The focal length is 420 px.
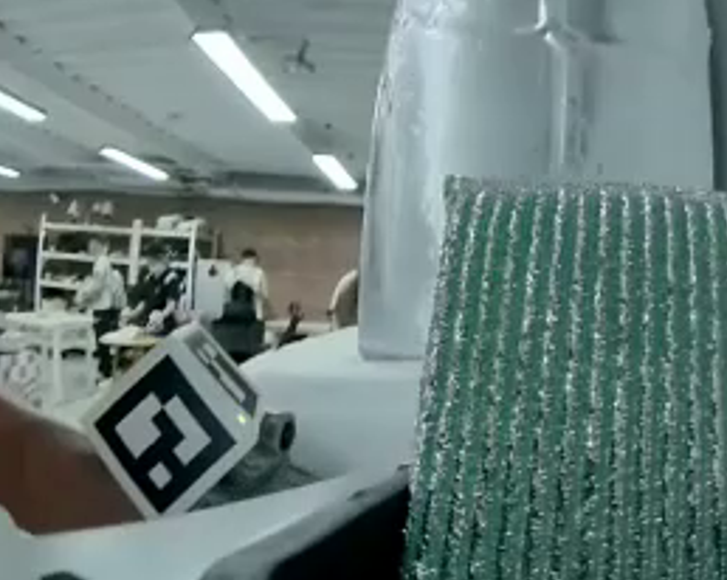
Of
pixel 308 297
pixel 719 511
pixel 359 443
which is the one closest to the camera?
pixel 719 511

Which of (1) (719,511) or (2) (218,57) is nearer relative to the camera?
(1) (719,511)

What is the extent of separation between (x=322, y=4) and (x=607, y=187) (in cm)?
259.4

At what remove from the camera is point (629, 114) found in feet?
1.17

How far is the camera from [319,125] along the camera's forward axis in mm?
3731

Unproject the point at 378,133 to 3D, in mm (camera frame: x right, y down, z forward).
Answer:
(8, -153, 425)

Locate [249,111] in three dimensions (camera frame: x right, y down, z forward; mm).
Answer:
(-912, -1285, 3283)

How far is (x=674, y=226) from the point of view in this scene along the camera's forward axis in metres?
0.09

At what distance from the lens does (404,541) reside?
102mm

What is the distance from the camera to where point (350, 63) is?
2739 millimetres

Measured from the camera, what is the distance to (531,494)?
0.09 m

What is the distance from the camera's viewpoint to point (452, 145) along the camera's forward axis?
0.40 metres

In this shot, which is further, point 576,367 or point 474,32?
point 474,32

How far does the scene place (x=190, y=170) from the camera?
401.2cm

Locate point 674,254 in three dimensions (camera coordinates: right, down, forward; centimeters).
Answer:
(7.5, -0.8, 8.6)

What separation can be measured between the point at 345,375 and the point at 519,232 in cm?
24.7

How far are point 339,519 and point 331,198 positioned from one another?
3735 millimetres

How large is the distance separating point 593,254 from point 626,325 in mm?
20

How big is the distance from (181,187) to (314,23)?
217.0 centimetres

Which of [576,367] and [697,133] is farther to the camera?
[697,133]

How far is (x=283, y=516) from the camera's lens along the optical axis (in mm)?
87

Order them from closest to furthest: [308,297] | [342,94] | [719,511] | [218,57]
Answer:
1. [719,511]
2. [218,57]
3. [342,94]
4. [308,297]

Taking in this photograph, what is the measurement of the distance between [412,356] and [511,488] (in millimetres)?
297
